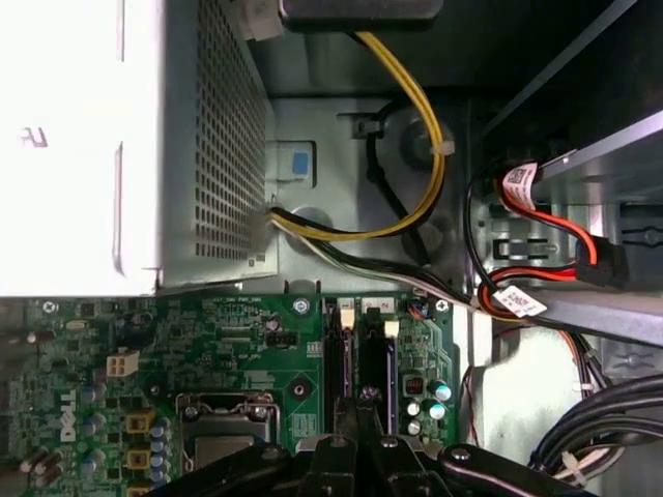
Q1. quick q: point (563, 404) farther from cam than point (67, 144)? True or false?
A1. true

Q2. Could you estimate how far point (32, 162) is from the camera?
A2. around 0.074 m

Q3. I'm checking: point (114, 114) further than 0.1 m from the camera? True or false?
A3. false

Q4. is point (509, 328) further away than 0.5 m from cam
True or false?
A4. false

